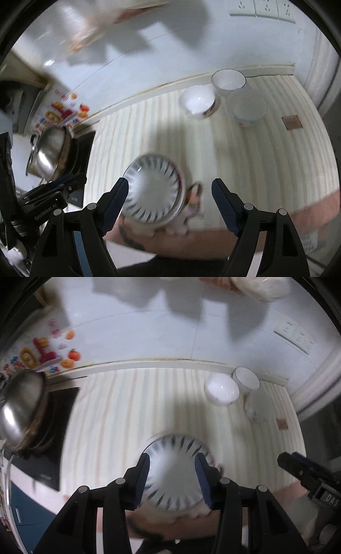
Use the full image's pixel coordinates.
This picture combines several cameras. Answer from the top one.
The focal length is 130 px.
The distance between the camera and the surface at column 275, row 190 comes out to 0.243 metres.
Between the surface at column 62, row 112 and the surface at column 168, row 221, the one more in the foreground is the surface at column 168, row 221.
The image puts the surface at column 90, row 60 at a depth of 0.332 metres.
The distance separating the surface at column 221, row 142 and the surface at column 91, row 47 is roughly 0.517 metres.
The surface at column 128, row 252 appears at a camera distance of 0.310 metres.
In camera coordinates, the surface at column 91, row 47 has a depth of 0.286 metres.
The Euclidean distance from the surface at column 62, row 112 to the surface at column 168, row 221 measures 0.782 metres.
